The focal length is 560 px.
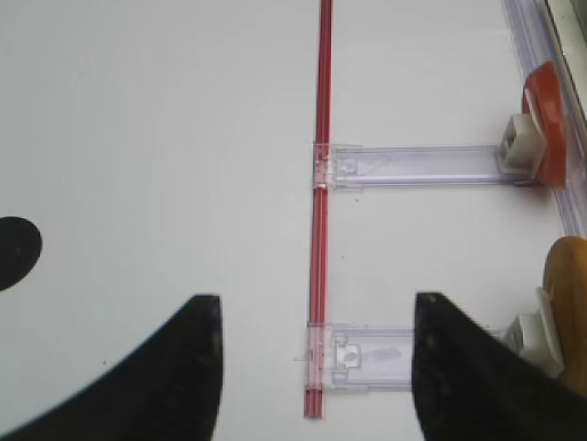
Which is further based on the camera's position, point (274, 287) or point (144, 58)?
point (144, 58)

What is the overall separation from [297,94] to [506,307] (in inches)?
9.09

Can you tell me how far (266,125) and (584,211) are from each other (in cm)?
23.6

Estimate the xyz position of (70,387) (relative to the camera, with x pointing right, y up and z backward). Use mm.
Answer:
(-132, -99, -343)

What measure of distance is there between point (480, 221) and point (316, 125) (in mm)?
144

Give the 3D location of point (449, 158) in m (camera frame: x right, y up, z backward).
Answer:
(0.114, 0.045, -0.403)

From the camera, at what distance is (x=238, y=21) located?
0.509 metres

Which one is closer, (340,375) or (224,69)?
(340,375)

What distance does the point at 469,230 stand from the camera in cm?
37.0

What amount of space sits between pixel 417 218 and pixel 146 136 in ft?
0.724

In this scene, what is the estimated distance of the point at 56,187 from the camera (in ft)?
1.398

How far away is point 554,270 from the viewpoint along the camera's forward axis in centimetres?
28.3

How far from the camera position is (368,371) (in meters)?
0.328

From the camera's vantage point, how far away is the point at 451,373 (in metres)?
0.093

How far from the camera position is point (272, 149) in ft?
1.393

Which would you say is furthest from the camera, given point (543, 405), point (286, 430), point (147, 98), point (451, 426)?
point (147, 98)

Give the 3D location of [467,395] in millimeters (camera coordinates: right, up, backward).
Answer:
(26, -27, -85)

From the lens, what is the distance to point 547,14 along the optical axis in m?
0.444

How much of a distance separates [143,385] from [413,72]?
415mm

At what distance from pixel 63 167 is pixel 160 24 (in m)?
0.170

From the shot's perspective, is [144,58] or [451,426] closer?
[451,426]

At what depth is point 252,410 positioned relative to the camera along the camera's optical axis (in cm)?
32.4

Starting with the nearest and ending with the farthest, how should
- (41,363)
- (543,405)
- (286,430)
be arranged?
(543,405) → (286,430) → (41,363)
